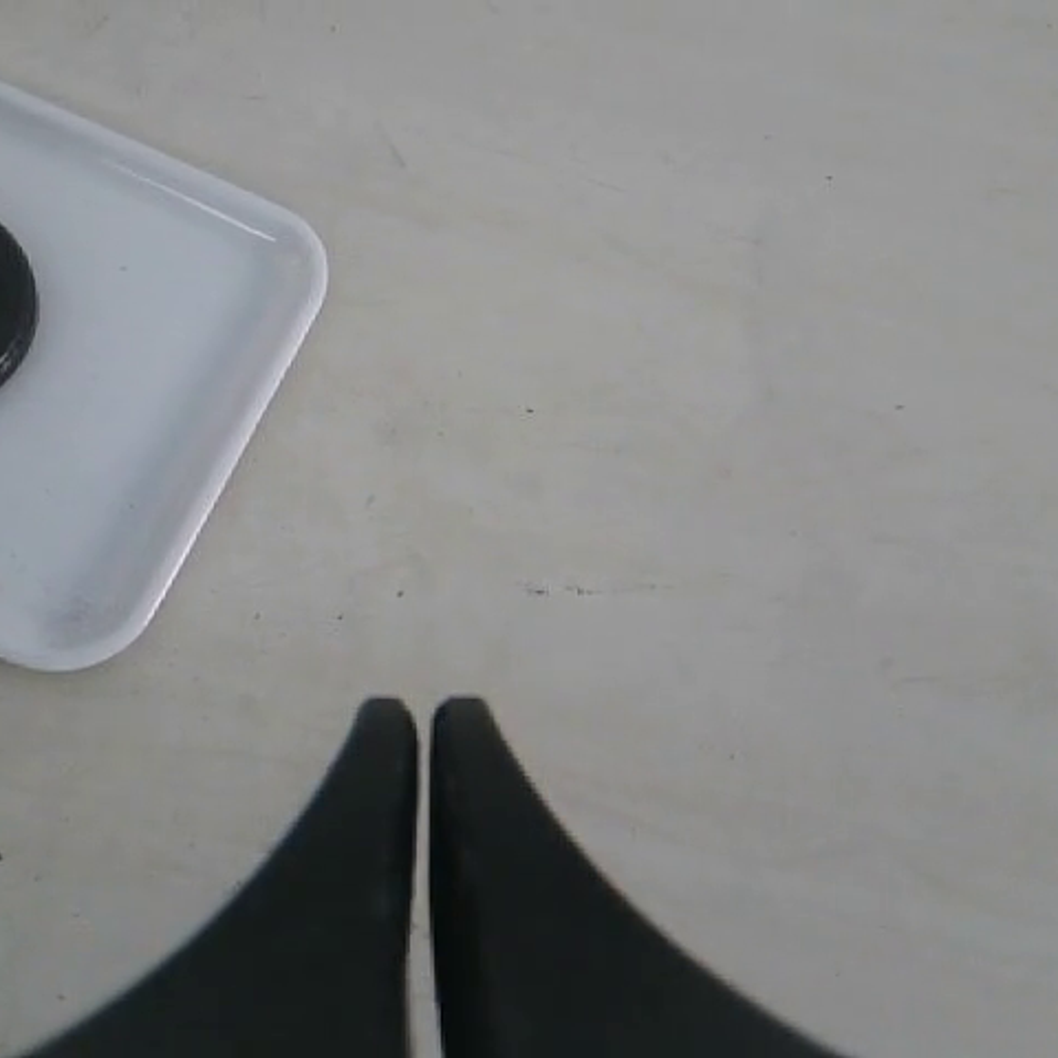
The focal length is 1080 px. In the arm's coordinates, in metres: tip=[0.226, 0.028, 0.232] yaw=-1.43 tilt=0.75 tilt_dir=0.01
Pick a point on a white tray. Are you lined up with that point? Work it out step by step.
White tray: at (29, 527)
Spot straight below the gripper: (331, 868)
Gap right in the image ≈ -0.106 m
Gap up in the image ≈ 0.105 m
Image right, in the arm's axes = (cos(yaw), sin(yaw)) = (cos(-1.43), sin(-1.43)) = (0.140, -0.990)
Image up, in the arm's axes = (-sin(yaw), cos(yaw)) = (0.990, 0.140)
Move = gap right × image right + gap up × image up = -0.106 × (0.140, -0.990) + 0.105 × (0.990, 0.140) = (0.089, 0.120) m
New position = tip + move = (0.226, 0.028) + (0.089, 0.120) = (0.315, 0.148) m
Length of the move = √(0.089² + 0.120²) = 0.149 m
Lined up (within 0.02 m)? 0.149 ≥ 0.02, so no
